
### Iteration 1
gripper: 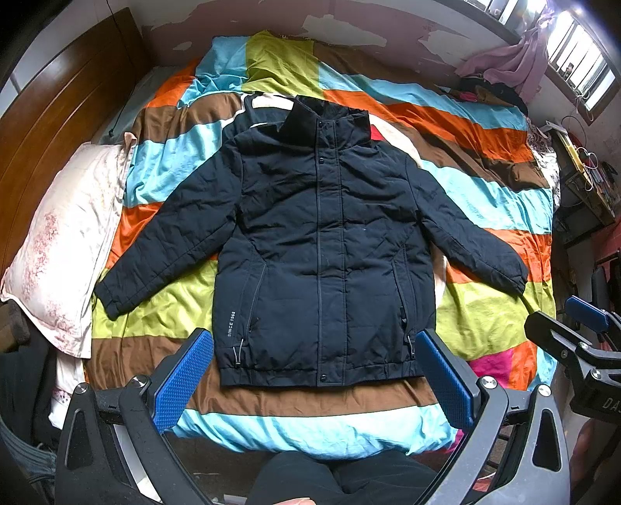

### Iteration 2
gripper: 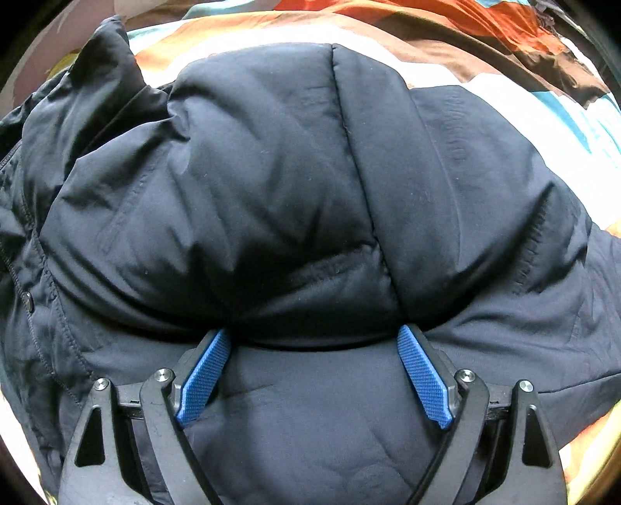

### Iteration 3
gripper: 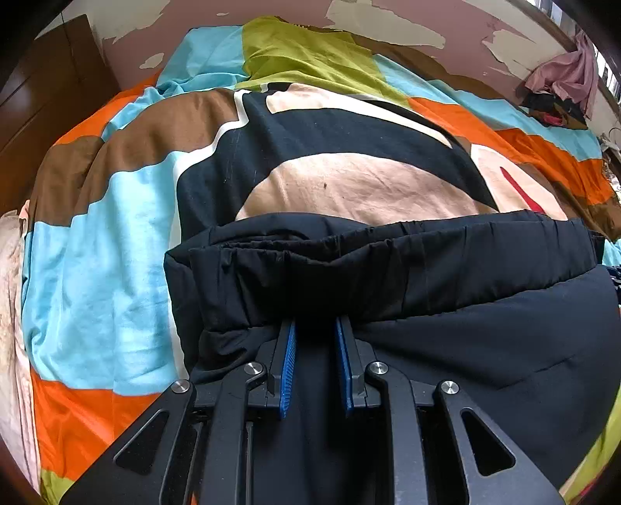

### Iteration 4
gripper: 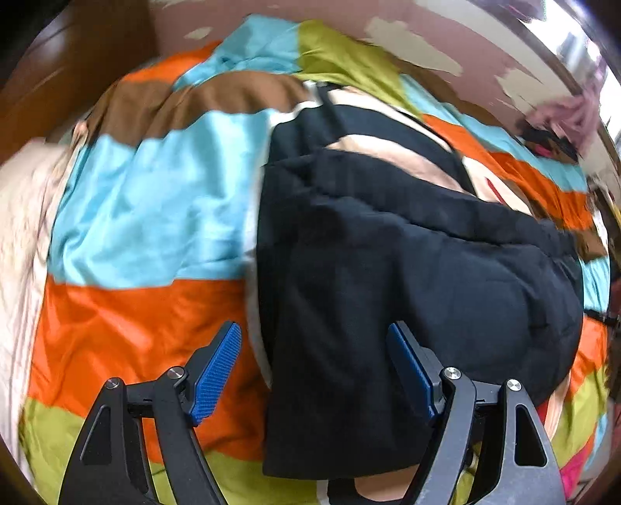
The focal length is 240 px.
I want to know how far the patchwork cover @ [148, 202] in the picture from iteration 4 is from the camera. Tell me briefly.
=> Roughly 222 millimeters from the viewpoint.
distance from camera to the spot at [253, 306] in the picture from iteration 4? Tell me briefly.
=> Close to 216 millimeters.
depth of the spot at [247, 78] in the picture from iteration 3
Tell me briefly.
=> 327 millimeters or so.
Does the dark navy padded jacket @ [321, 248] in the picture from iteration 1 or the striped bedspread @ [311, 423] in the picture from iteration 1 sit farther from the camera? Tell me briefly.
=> I think the dark navy padded jacket.
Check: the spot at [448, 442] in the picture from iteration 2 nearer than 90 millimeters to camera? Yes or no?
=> Yes.
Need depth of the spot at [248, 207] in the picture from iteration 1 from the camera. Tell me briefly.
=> About 552 millimeters from the camera.
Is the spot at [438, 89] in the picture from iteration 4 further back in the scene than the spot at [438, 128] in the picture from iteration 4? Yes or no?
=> Yes.
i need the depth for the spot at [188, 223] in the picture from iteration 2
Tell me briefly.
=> Its depth is about 83 millimeters.
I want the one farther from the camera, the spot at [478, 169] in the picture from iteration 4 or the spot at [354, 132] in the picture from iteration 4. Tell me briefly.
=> That's the spot at [478, 169] in the picture from iteration 4.
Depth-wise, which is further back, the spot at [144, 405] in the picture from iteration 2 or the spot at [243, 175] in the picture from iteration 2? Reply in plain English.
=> Looks like the spot at [243, 175] in the picture from iteration 2.
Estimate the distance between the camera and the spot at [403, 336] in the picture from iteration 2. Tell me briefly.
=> Depth: 105 millimeters.
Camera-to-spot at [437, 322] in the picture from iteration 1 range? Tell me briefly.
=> About 531 millimeters from the camera.
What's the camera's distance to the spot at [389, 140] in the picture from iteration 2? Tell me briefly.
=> Looks like 89 millimeters.
